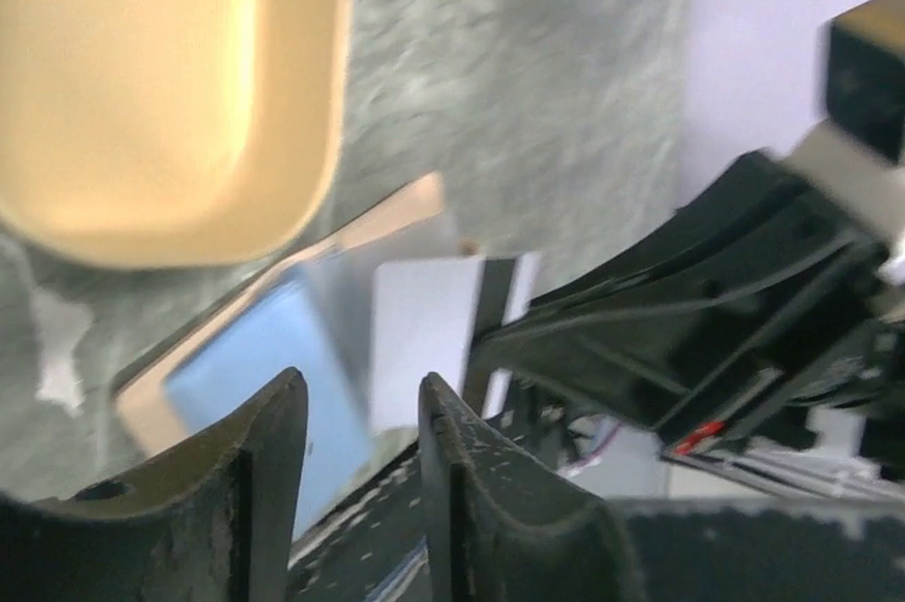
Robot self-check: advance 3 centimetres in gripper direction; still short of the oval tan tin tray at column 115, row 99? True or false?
true
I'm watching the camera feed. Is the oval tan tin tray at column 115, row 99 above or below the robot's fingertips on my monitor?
above
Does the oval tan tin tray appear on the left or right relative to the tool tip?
left
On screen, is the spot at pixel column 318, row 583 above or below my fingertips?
below
